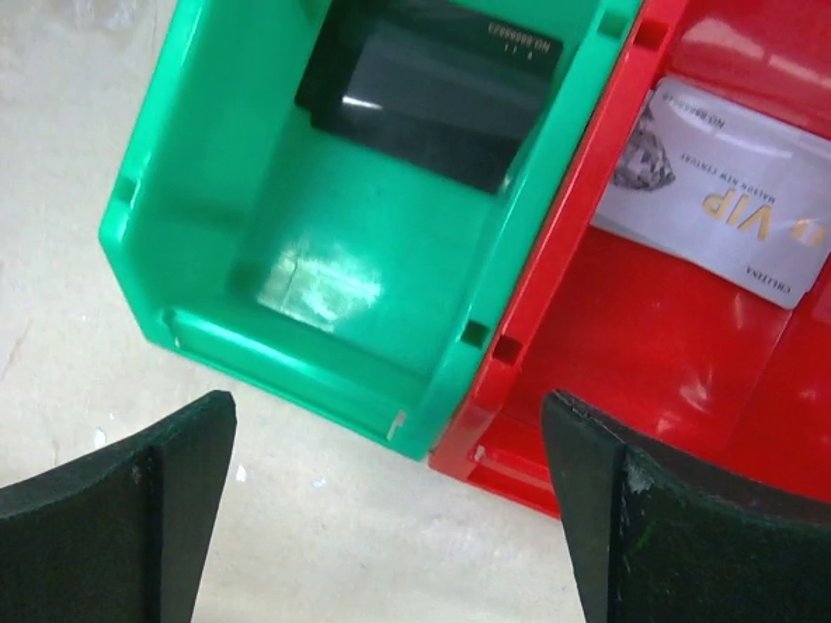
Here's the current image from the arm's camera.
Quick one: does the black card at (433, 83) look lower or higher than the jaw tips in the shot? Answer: Higher
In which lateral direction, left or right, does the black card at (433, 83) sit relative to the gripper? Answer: Right
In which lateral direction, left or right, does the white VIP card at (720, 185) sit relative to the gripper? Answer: Right
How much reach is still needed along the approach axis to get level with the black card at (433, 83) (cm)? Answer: 13.6 centimetres
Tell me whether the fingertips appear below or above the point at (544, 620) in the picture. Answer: Above
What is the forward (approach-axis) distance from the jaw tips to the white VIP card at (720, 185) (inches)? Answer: 3.8 inches
